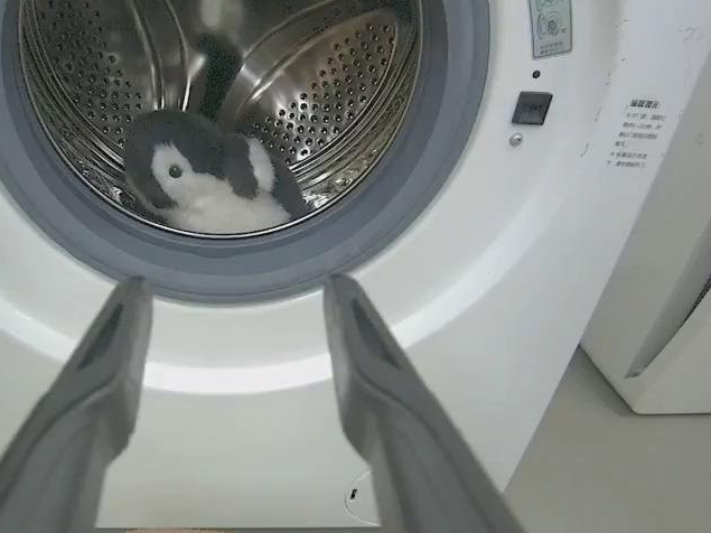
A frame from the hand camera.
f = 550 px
**Question:** Estimate depth: the plush toy @ (207, 185).
A: 0.517 m
B: 0.274 m
**Answer:** A: 0.517 m

**Question:** How far back from the lens is pixel (13, 193)?
A: 1.032 m
B: 1.779 m
C: 0.599 m
D: 0.347 m
**Answer:** D: 0.347 m

**Question:** Roughly how far is the plush toy @ (207, 185) from pixel (303, 353) in the actual scene?
A: 0.132 m
B: 0.381 m
C: 0.188 m
D: 0.267 m
**Answer:** C: 0.188 m

